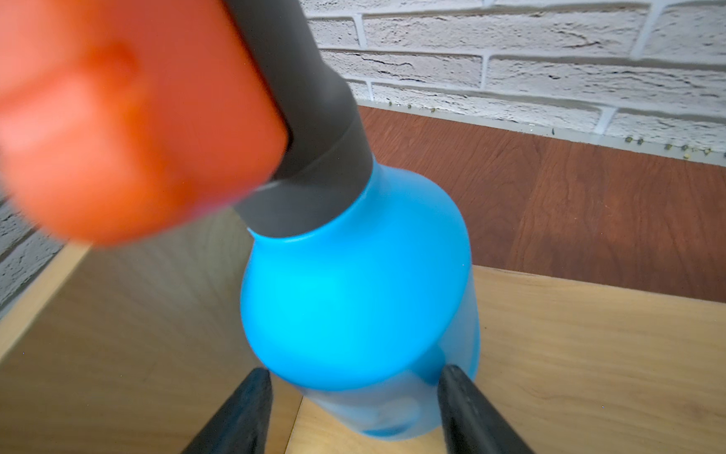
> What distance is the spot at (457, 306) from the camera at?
It's roughly 0.087 meters from the lens.
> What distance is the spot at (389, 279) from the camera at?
Somewhere near 0.083 meters.
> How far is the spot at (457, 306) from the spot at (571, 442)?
approx 0.116 meters
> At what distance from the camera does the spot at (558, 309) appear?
0.167 meters or so.
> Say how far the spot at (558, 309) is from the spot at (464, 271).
The distance is about 0.115 meters.
